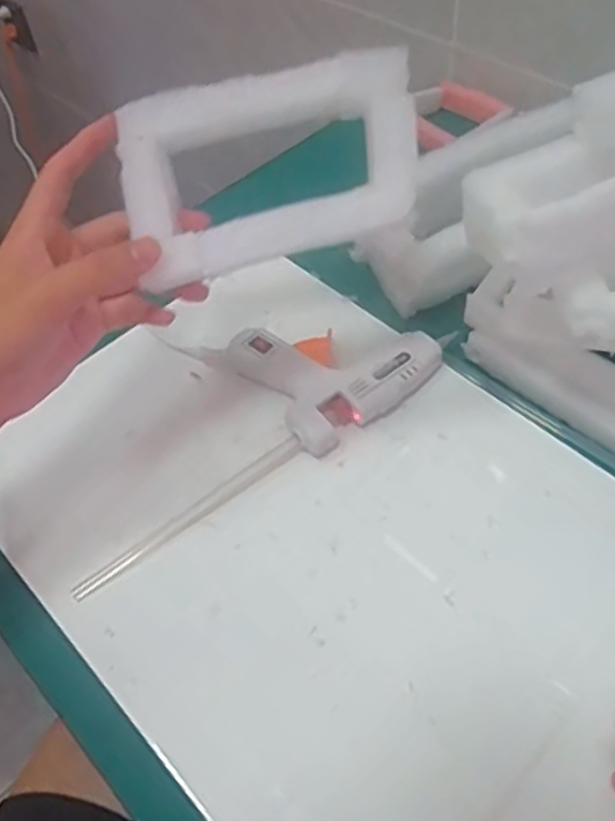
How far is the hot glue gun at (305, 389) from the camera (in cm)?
53.9
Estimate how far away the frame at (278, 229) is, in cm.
38.9
